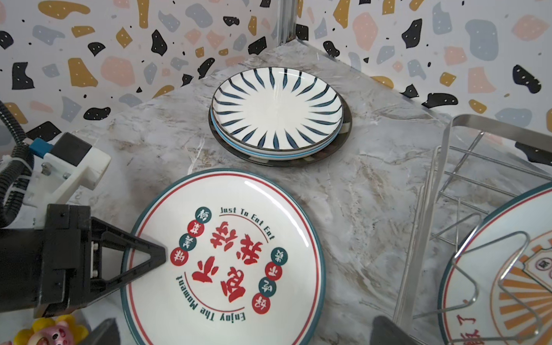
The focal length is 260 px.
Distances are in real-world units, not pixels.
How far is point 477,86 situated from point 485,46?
0.054 meters

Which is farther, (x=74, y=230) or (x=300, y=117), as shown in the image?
(x=300, y=117)

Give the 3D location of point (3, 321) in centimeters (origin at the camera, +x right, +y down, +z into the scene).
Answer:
(-27.6, 14.1, 22.1)

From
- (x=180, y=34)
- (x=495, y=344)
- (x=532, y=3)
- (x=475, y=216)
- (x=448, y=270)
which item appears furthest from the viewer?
(x=180, y=34)

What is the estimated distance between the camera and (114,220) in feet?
0.990

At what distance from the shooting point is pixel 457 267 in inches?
10.68

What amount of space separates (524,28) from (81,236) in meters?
0.567

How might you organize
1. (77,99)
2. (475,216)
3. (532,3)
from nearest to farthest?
1. (475,216)
2. (532,3)
3. (77,99)

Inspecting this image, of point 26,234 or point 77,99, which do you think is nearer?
point 26,234

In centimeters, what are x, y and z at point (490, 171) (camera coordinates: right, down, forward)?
(29.8, 0.0, 40.1)

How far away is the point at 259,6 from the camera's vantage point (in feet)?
1.976

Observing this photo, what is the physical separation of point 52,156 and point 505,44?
575 millimetres

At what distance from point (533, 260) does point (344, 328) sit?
16.1 centimetres

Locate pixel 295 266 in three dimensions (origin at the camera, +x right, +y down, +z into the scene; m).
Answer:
(0.019, 0.094, 0.272)

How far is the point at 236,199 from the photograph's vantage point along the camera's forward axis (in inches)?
12.26

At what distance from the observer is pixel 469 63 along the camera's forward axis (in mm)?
450

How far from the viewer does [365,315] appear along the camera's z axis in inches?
10.25

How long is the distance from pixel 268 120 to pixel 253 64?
0.220m

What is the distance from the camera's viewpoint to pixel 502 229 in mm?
263

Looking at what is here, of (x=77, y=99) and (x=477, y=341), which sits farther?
(x=77, y=99)

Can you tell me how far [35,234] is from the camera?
171 millimetres

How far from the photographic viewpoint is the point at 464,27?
435 mm

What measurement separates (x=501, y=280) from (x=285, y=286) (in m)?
0.182
